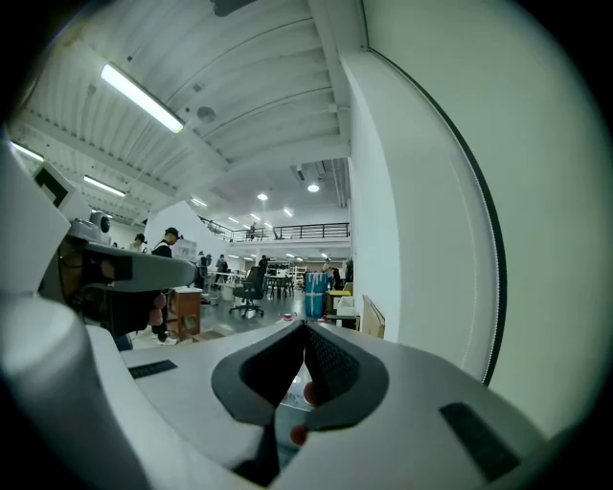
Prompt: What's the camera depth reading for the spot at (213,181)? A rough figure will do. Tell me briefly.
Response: I'd estimate 8 feet.

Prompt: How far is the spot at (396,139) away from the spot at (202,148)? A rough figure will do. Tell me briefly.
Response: roughly 9 feet

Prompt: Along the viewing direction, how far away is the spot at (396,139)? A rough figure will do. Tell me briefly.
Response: About 1 foot.

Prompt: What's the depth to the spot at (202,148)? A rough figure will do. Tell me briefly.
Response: Roughly 5 feet.

